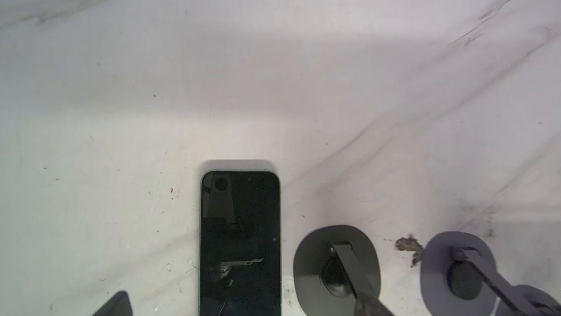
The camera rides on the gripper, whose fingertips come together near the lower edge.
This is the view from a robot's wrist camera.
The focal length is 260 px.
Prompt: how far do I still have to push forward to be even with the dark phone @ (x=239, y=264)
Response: Estimated 0.102 metres.

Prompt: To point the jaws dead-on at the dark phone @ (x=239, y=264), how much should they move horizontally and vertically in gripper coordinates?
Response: Move the gripper 0.003 metres left and 0.089 metres down.

